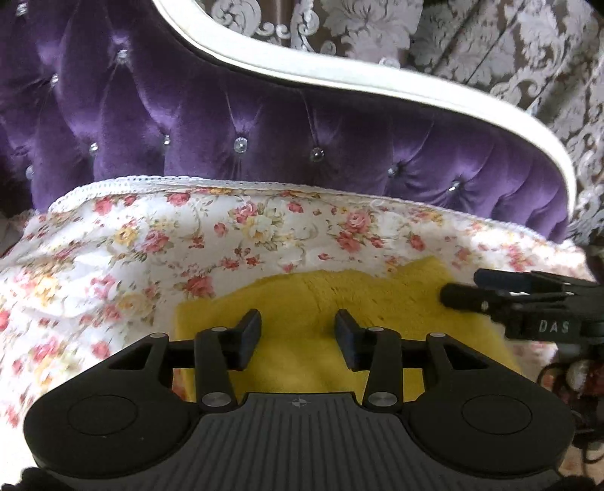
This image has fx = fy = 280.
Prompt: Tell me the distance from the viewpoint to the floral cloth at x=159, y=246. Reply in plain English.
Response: 22 cm from the camera.

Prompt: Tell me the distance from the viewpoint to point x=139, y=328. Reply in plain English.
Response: 16 cm from the camera.

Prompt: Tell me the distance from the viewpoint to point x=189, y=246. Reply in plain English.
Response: 23 cm from the camera.

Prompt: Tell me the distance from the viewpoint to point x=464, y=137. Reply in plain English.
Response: 29 cm from the camera.

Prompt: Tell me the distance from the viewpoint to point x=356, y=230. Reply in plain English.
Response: 27 cm from the camera.

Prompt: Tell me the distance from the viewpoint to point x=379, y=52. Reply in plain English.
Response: 28 cm from the camera.

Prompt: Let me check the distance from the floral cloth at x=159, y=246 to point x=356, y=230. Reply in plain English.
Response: I get 18 cm.

